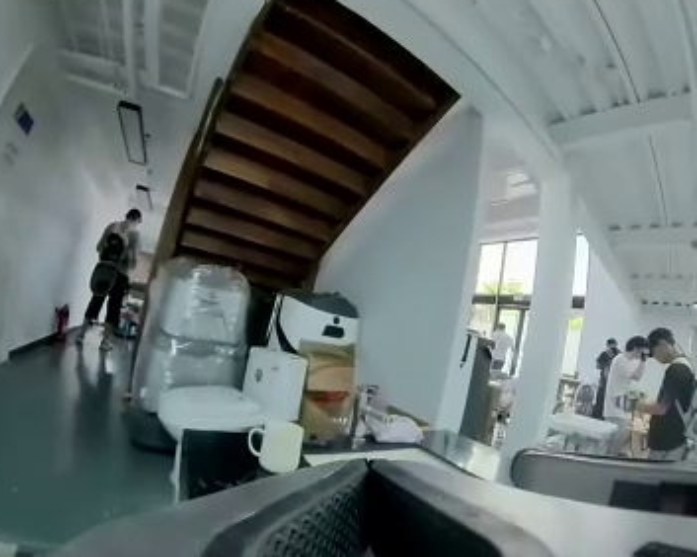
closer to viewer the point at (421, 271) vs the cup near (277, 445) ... The cup near (277, 445).
